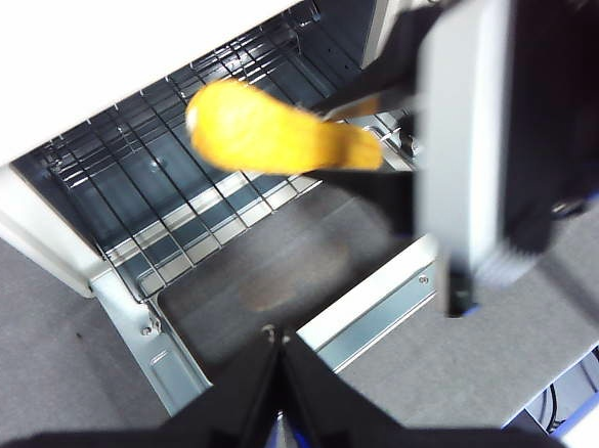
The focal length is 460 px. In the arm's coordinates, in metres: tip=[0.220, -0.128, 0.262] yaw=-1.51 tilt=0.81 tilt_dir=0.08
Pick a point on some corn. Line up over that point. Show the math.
Corn: pixel (243, 130)
Where the gripper would land: (290, 432)
Error right in the image: about -0.015 m
Error up in the image: about 0.096 m
Image right, in the arm's axes = (cos(yaw), sin(yaw)) = (cos(-1.51), sin(-1.51)) = (0.061, -0.998)
Image up, in the arm's axes = (-sin(yaw), cos(yaw)) = (0.998, 0.061)
Move = error right * image right + error up * image up = -0.015 * (0.061, -0.998) + 0.096 * (0.998, 0.061) = (0.095, 0.021) m
Target = tip + move = (0.220, -0.128) + (0.095, 0.021) = (0.315, -0.107) m
Length of the move = sqrt(0.095^2 + 0.021^2) = 0.097 m
Lined up before moving (within 0.02 m)? 0.097 >= 0.02, so no
